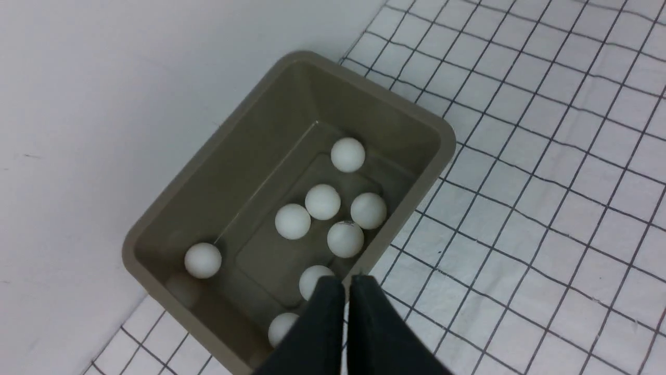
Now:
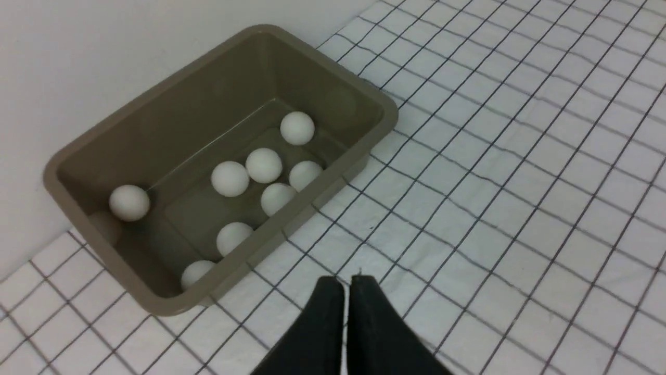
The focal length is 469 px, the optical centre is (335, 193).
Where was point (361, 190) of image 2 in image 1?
[422, 212]
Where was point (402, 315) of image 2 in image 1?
[485, 343]
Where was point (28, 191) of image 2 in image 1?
[111, 275]
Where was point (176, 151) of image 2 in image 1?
[233, 199]
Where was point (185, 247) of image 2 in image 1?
[263, 292]
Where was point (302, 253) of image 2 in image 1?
hidden
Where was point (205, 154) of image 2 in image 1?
[259, 192]
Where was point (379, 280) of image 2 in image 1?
[457, 306]
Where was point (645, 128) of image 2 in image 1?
out of view
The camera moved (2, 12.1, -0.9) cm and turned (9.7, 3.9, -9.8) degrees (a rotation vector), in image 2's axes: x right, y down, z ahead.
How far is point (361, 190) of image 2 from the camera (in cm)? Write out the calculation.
Same point in image 1: (422, 212)
Lens distortion: small
Without the rotation = (422, 212) rotated by (-9.7, -3.9, 9.8) degrees = (380, 304)
Shift in y = 304 - 190 = 114 px
Pixels from centre = 304 - 193 = 111 px
Depth = (focal length × move down - pixels from centre × move ahead) / shift = (469 × 12.1 - 111 × (-0.9)) / 114 = (5674.9 - (-99.9)) / 114 = 5774.8 / 114 = 50.7 cm
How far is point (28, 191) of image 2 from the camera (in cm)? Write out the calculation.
Same point in image 1: (111, 275)
Lens distortion: small
Without the rotation = (111, 275) rotated by (-9.7, -3.9, 9.8) degrees = (42, 318)
Shift in y = 318 - 191 = 127 px
Pixels from centre = 318 - 193 = 125 px
Depth = (focal length × move down - pixels from centre × move ahead) / shift = (469 × 12.1 - 125 × (-0.9)) / 127 = (5674.9 - (-112.5)) / 127 = 5787.4 / 127 = 45.6 cm
